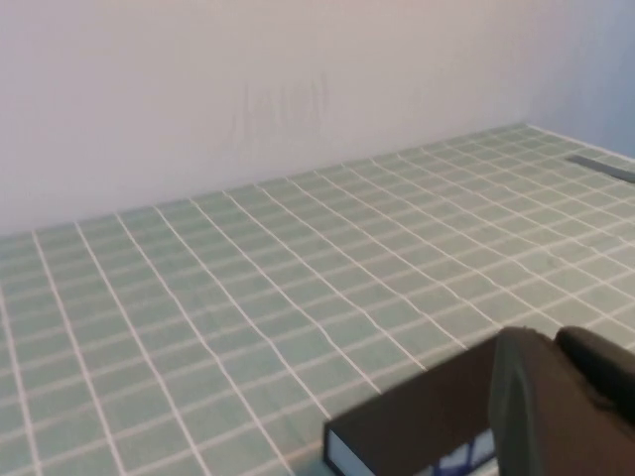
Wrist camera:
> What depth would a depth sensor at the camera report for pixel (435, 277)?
609 mm
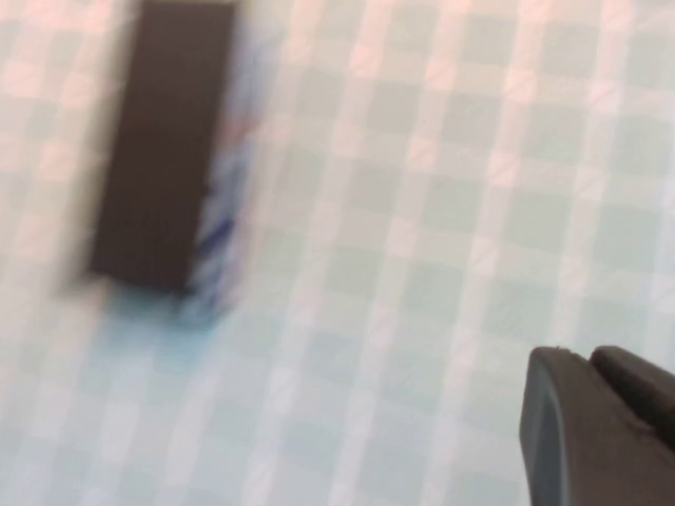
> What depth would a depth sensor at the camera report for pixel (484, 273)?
304 mm
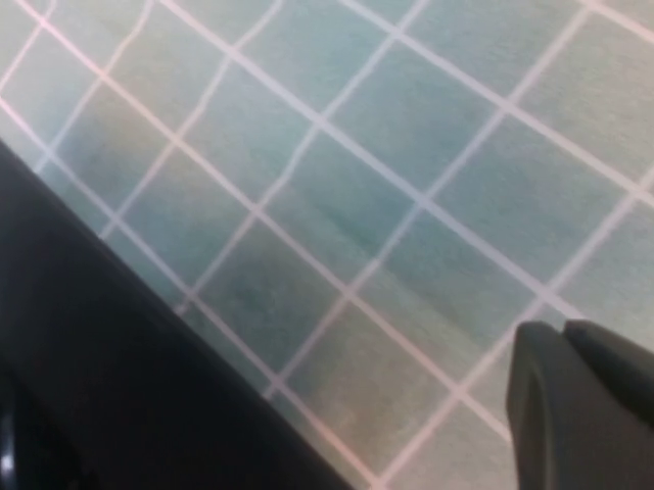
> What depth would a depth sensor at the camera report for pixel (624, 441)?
68 mm
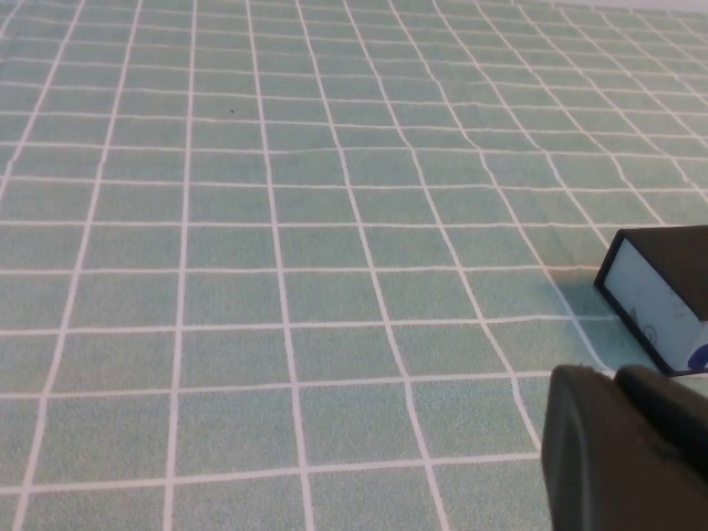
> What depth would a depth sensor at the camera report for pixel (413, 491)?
247 mm
